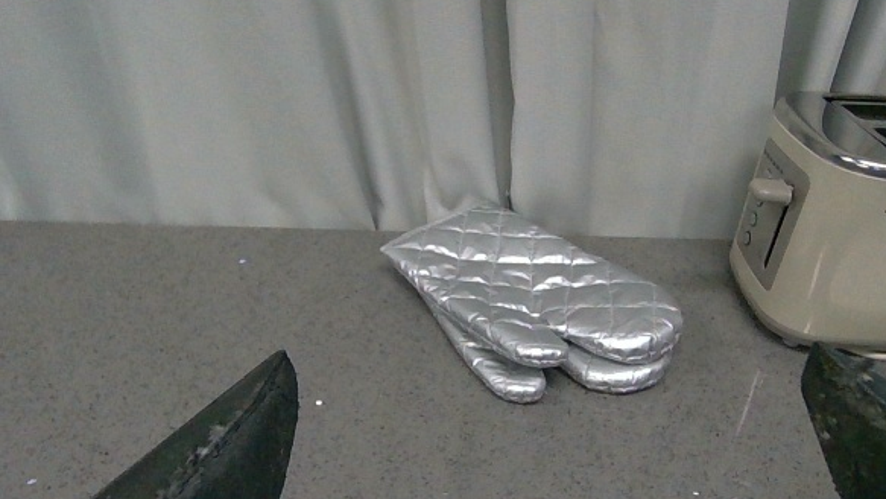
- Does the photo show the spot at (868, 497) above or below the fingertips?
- Below.
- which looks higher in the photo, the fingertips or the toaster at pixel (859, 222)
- The toaster at pixel (859, 222).
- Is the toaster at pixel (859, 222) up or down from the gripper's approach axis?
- Down.
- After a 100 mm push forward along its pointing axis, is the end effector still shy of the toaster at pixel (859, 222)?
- Yes.
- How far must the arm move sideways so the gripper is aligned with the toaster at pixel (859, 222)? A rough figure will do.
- Right by 269 mm.
